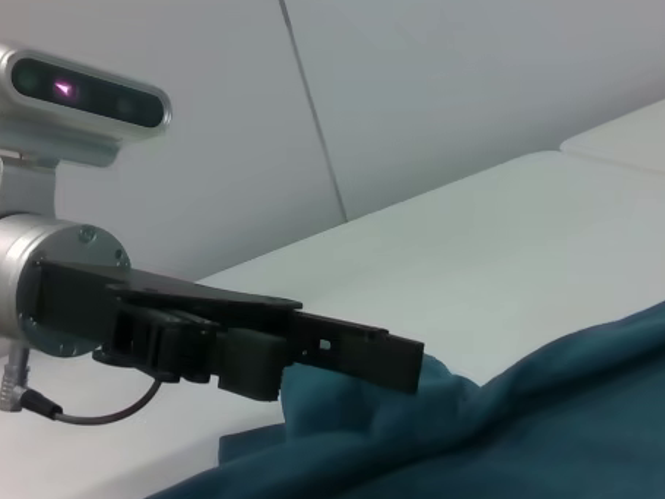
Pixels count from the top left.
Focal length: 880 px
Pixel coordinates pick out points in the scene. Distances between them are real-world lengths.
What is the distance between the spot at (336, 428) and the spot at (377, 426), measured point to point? Roughly 2.0 centimeters
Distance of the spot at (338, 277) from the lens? Roughly 70.4 centimeters
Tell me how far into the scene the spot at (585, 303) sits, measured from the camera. Roughly 53.9 centimeters
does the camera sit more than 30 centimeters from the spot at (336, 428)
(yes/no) Yes
